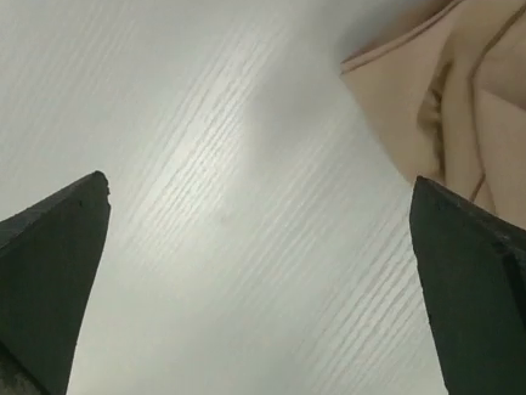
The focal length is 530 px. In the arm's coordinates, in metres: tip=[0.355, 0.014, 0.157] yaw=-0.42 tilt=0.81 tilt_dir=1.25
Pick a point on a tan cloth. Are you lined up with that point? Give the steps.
Tan cloth: at (519, 111)
Spot straight below the gripper: (284, 138)
Error right in the picture: about 0.123 m
Error up in the picture: about 0.018 m
Picture right, in the arm's axes = (cos(yaw), sin(yaw)) = (cos(-0.42), sin(-0.42)) = (0.913, -0.408)
Picture up, in the arm's axes = (-sin(yaw), cos(yaw)) = (0.408, 0.913)
Move = error right * picture right + error up * picture up = 0.123 * (0.913, -0.408) + 0.018 * (0.408, 0.913) = (0.120, -0.034) m
New position = tip + move = (0.355, 0.014) + (0.120, -0.034) = (0.475, -0.020) m
Distance to move = sqrt(0.120^2 + (-0.034)^2) = 0.125 m
Lined up (within 0.02 m)? 0.125 >= 0.02, so no
